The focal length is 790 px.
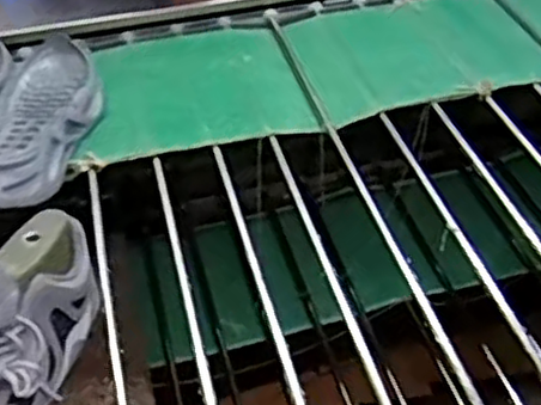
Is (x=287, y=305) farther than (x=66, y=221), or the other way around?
(x=287, y=305)

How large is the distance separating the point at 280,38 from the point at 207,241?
0.357 m

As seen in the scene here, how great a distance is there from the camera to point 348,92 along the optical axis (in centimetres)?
103.6

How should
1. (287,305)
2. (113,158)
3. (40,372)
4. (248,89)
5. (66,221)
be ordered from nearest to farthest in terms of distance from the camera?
(40,372), (66,221), (113,158), (248,89), (287,305)

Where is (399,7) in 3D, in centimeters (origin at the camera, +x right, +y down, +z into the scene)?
(19.6, -29.3, 121.5)

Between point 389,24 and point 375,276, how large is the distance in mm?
372

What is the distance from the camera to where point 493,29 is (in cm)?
111.9

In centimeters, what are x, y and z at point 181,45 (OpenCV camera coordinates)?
(-12.4, -22.2, 118.0)

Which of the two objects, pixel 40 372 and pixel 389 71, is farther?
pixel 389 71

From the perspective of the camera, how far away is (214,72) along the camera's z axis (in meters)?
1.116

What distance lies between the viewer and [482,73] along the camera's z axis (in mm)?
1024

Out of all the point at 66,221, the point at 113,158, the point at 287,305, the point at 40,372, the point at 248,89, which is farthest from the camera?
the point at 287,305

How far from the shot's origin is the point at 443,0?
3.993ft

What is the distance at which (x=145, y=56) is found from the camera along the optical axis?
1.159 meters

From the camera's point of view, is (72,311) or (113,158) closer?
(72,311)

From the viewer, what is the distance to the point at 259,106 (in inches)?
40.31

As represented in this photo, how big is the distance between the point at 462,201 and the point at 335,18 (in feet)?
1.169

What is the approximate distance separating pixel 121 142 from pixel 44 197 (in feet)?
0.448

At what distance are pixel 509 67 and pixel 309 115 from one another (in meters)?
0.272

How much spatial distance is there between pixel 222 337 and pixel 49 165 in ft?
1.211

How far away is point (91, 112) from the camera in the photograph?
991 millimetres

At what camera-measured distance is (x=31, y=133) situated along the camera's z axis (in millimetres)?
950

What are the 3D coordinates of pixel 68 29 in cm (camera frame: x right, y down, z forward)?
(-27.0, -23.2, 114.0)
